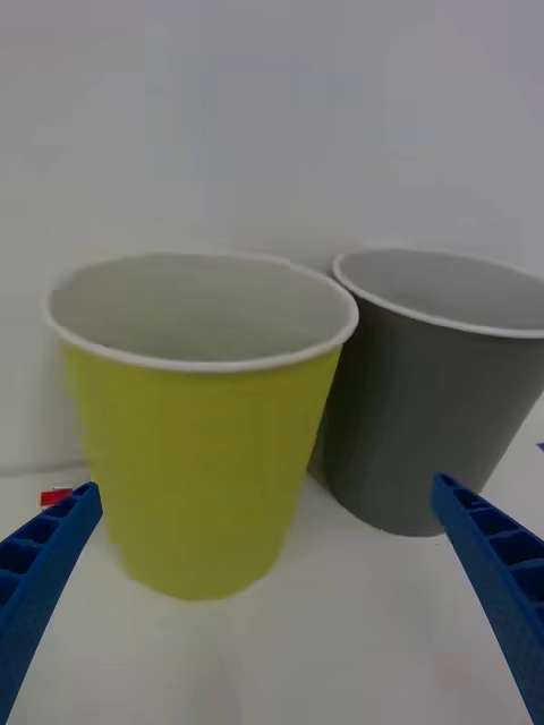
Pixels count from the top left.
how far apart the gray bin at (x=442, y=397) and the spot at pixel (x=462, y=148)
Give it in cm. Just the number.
26.3
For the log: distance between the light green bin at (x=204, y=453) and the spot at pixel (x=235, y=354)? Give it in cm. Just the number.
16.6
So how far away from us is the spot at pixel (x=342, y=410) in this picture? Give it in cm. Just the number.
41.4
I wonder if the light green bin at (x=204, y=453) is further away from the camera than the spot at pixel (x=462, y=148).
no
